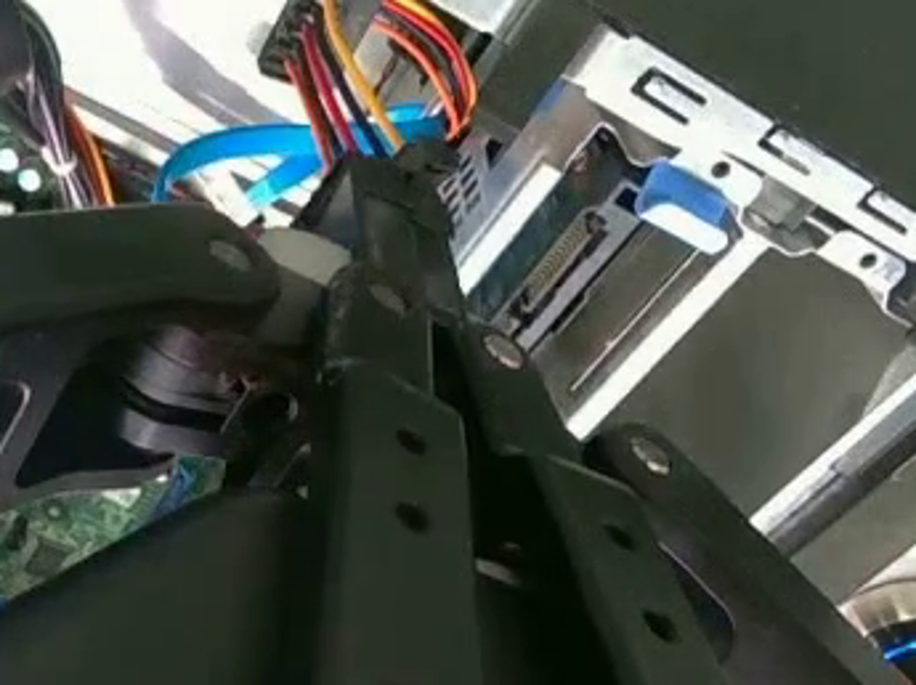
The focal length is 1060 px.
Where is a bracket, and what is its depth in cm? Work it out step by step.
Position in the image: (670, 205)
Edge pixels: (644, 182), (739, 236)
Size in pixels = √((739 - 644)² + (236 - 182)²) = 109 px
Actual size ≈ 2.0 cm
Distance from the camera = focal length · actual size / size in pixels = 1060 · 2.0 / 109 = 19.4 cm
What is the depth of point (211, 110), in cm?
35.4
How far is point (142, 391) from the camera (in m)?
0.108
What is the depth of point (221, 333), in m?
0.108
